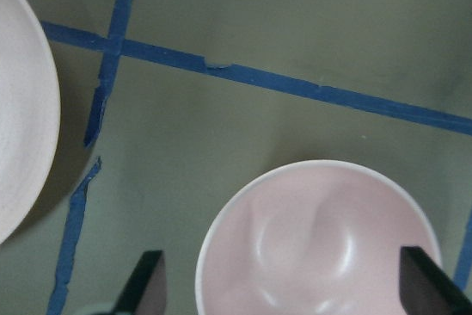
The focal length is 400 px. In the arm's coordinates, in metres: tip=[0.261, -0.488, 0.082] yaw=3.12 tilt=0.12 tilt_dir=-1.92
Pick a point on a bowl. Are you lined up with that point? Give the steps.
Bowl: pixel (303, 247)
Going straight down, the gripper lands at: (265, 212)
Offset right in the image ≈ 0.023 m
Offset up in the image ≈ -0.024 m
Image right, in the arm's axes = (cos(yaw), sin(yaw)) = (cos(3.12), sin(3.12)) = (-1.000, 0.022)
Image up, in the arm's axes = (-sin(yaw), cos(yaw)) = (-0.022, -1.000)
Move = offset right × image right + offset up × image up = 0.023 × (-1.000, 0.022) + (-0.024) × (-0.022, -1.000) = (-0.022, 0.025) m
New position = tip + move = (0.261, -0.488) + (-0.022, 0.025) = (0.239, -0.463) m
Distance to move = √((-0.022)² + 0.025²) = 0.033 m
Lined up (within 0.02 m)? 0.033 ≥ 0.02, so no
